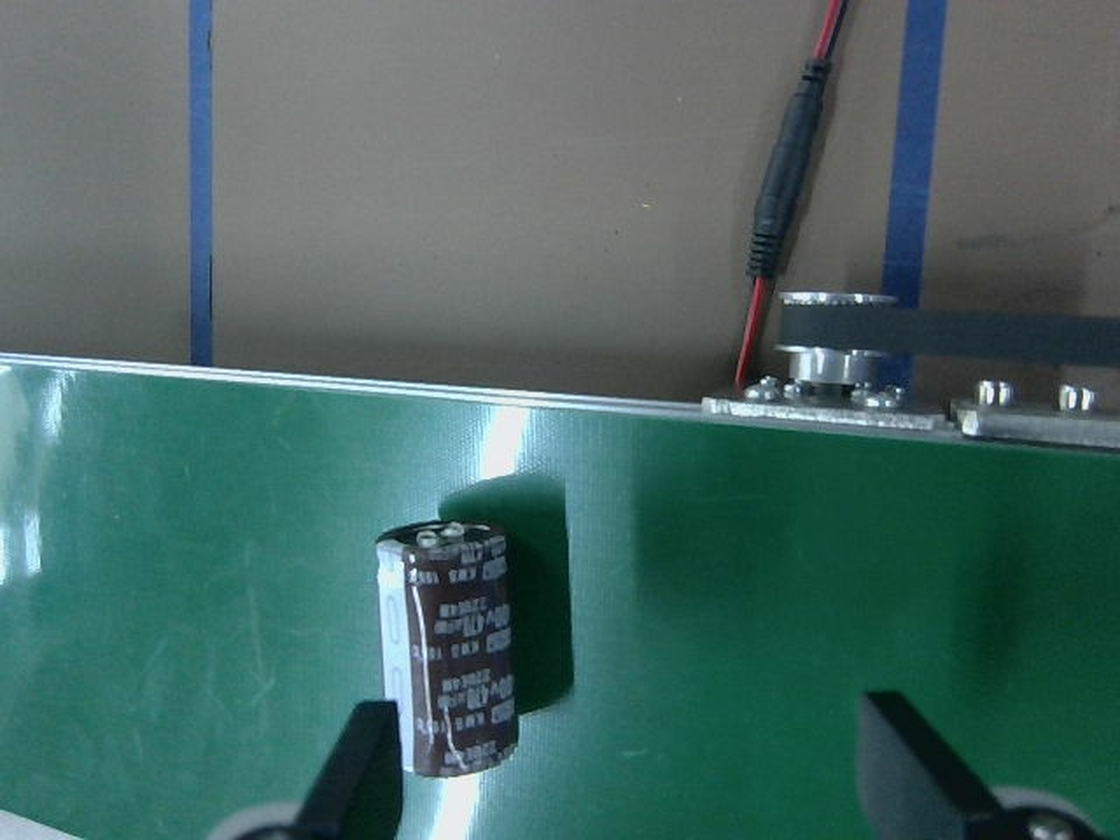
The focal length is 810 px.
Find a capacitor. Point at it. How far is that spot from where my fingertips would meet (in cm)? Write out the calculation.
Where the fingertips would meet: at (625, 718), depth ≈ 16.0 cm
Capacitor: at (441, 569), depth ≈ 17.5 cm
Forward = object depth - fingertip depth = 17.5 - 16.0 = 1.5 cm
Right of the fingertips ≈ -3.9 cm
Down from the fingertips ≈ -2.6 cm
Distance = sqrt(forward^2 + right^2 + down^2) = sqrt(1.5^2 + (-3.9)^2 + (-2.6)^2) = 4.9 cm
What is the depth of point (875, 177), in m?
0.222
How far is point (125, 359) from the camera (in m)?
0.320
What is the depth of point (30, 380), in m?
0.247
